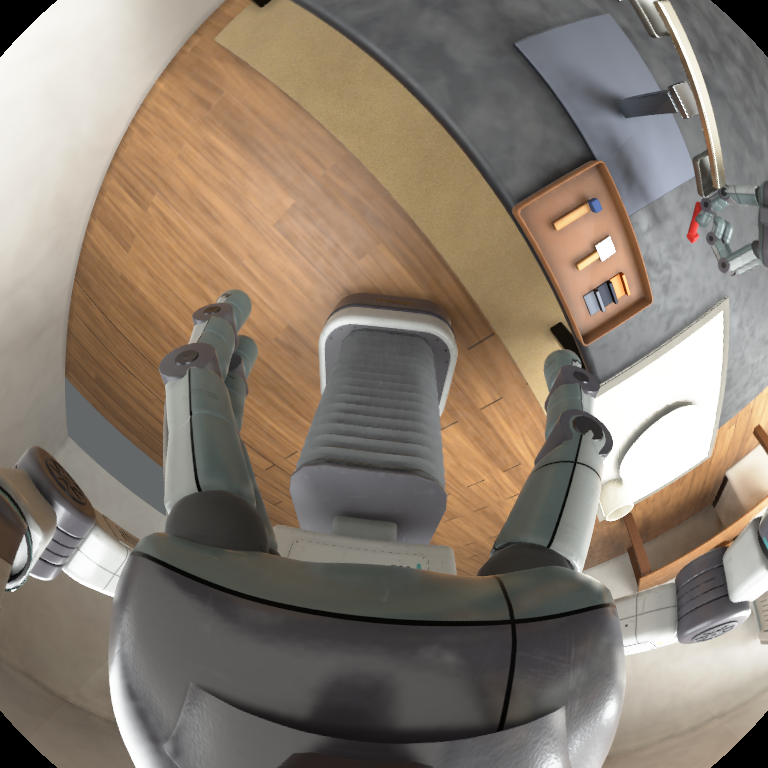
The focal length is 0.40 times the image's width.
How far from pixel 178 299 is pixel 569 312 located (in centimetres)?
153.2

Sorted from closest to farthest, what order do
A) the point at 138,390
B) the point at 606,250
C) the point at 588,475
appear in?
the point at 588,475 < the point at 606,250 < the point at 138,390

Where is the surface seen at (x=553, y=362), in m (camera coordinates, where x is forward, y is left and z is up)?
(0.117, -0.073, 0.009)

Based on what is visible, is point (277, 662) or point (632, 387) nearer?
point (277, 662)

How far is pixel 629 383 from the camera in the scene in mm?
416

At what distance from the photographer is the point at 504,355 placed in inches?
49.39

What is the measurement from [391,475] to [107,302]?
6.157ft

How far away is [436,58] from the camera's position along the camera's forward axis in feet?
0.63

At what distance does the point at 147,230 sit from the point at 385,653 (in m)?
1.62

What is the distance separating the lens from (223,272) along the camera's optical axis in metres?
1.11

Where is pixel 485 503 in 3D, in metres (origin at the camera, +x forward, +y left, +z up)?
(1.982, -0.728, -0.857)

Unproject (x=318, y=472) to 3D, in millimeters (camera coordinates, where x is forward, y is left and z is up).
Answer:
(524, 118, -160)

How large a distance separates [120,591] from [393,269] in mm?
1148

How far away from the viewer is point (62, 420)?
1.98 metres

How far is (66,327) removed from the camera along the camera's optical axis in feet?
4.30

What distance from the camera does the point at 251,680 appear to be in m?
0.02

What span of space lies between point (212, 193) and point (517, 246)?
118.8cm

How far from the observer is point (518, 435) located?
5.065 feet

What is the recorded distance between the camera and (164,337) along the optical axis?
4.372 ft

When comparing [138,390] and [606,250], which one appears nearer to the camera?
[606,250]

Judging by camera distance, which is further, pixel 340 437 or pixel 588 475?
pixel 340 437

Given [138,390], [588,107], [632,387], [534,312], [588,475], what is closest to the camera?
[588,475]

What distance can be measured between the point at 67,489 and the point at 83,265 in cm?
190.2
